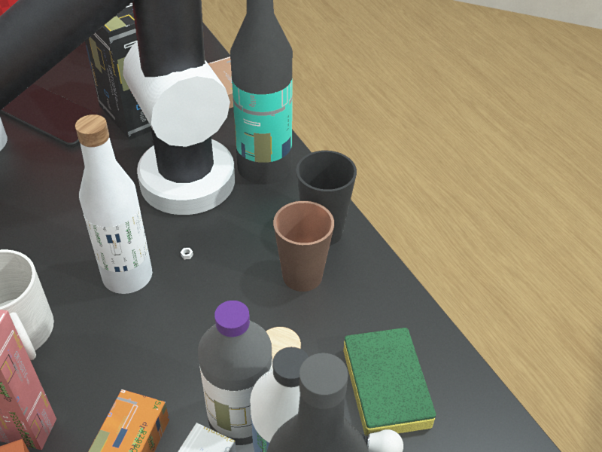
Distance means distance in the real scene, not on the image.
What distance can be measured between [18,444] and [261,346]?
0.852 feet

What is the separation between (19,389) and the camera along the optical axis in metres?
0.677

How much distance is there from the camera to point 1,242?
3.062ft

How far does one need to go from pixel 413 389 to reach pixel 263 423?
209 millimetres

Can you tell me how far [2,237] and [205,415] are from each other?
371 mm

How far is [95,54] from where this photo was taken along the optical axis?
1.027m

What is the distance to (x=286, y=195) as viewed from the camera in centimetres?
99.9

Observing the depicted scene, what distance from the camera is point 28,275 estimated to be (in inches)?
32.64

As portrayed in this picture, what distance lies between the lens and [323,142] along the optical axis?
250.4cm

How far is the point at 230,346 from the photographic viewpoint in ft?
2.145

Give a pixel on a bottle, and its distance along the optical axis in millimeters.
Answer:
[232,369], 659 millimeters

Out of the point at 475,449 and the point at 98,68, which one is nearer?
the point at 475,449

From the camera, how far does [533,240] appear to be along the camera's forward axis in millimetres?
2208

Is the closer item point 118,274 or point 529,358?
point 118,274

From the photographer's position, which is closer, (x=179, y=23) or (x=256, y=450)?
(x=256, y=450)

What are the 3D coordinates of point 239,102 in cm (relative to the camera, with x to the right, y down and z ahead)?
(-7.6, -15.3, 92.7)

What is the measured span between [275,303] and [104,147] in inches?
10.68

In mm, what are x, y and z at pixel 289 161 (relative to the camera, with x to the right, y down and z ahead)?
(-16, -88, 1013)
